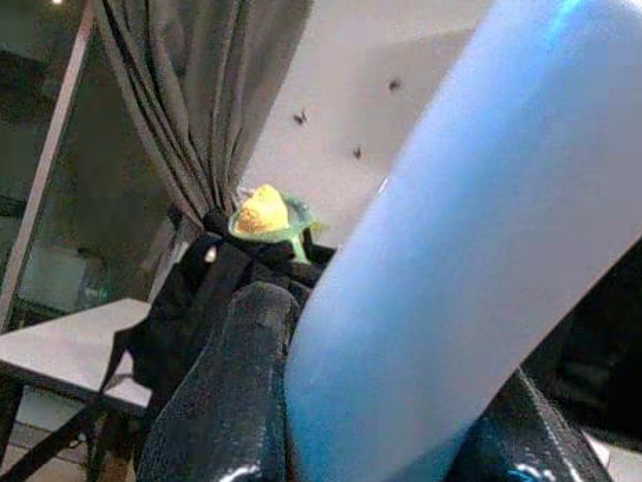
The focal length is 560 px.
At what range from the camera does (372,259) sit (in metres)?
0.062

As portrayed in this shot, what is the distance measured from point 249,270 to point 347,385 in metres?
0.632

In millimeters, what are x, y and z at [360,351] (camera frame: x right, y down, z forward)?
(4, 12, 61)

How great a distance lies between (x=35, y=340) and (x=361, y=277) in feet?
2.995

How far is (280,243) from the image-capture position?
27.94 inches

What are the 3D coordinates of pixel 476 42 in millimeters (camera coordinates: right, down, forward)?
(18, -23, 66)

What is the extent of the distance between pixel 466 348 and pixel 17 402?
0.905 m

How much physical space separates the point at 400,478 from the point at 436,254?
0.026 metres

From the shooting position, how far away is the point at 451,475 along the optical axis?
0.064 m

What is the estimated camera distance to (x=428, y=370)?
2.37 inches

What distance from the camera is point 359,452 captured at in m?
0.063

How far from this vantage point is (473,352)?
60 mm

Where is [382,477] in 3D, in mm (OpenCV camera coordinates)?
(7, 27, 63)

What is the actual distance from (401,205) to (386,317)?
0.012 meters

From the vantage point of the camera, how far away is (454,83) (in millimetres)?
65

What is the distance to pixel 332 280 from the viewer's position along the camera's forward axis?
66 mm

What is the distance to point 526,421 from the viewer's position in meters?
0.060

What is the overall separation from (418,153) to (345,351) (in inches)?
0.91
